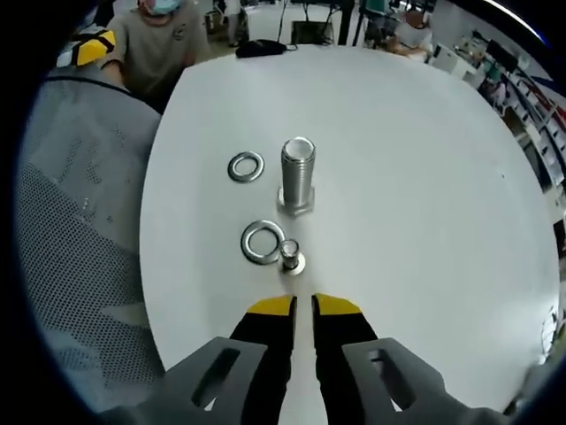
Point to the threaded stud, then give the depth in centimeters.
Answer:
(296, 173), 10.7 centimeters

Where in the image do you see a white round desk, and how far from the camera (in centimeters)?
[398, 176], 17.6 centimeters

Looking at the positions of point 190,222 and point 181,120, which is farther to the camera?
point 181,120

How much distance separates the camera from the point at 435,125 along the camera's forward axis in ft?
0.735

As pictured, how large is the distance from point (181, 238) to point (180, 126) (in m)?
0.166

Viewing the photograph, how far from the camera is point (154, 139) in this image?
215 millimetres

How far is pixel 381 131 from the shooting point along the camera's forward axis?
20.2 centimetres

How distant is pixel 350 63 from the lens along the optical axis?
0.292 meters

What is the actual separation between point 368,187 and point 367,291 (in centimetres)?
9.5

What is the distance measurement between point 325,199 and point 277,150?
0.235ft

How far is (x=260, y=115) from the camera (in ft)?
0.677

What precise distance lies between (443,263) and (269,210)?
180 mm

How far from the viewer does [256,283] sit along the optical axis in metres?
0.134

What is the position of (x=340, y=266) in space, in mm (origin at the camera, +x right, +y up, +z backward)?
(35, -42, -140)

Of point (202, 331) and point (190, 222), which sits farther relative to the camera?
point (190, 222)

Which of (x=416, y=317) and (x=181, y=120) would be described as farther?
(x=181, y=120)

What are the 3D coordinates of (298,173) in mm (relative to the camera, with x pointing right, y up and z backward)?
(2, 23, -106)

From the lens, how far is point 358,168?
0.580 feet

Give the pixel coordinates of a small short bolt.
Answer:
(291, 257)

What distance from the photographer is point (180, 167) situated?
6.91 inches
